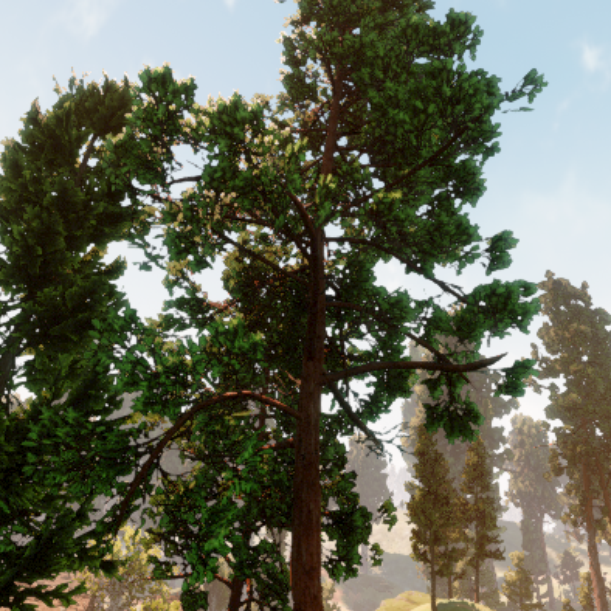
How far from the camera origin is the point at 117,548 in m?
64.6

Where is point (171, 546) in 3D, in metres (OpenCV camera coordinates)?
(-5.79, 10.15, 21.43)

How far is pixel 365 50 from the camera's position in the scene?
19194mm

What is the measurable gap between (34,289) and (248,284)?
803 centimetres

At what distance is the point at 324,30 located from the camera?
2053 cm

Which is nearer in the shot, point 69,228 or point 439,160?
point 69,228

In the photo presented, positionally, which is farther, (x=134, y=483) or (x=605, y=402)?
(x=605, y=402)

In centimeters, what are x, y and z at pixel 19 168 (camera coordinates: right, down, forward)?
(-933, -450, 1512)

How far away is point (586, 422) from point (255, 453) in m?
66.5

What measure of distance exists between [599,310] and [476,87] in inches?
2454

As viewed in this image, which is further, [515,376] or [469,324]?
[515,376]

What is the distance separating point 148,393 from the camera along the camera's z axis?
1232 cm

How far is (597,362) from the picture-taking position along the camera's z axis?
67779mm

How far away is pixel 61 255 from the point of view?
16362 mm

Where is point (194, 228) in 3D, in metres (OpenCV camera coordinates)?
(-3.54, -2.48, 15.28)

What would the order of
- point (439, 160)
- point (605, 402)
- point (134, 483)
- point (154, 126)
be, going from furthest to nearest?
1. point (605, 402)
2. point (439, 160)
3. point (154, 126)
4. point (134, 483)

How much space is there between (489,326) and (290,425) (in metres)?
11.1

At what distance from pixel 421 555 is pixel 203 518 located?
42.1 meters

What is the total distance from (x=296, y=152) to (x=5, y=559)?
1353 cm

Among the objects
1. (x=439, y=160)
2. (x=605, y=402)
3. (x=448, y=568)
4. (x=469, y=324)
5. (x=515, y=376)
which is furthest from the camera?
(x=605, y=402)

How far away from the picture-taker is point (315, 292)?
13.8 metres

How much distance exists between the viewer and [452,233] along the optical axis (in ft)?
55.2

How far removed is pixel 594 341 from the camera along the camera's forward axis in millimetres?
66767
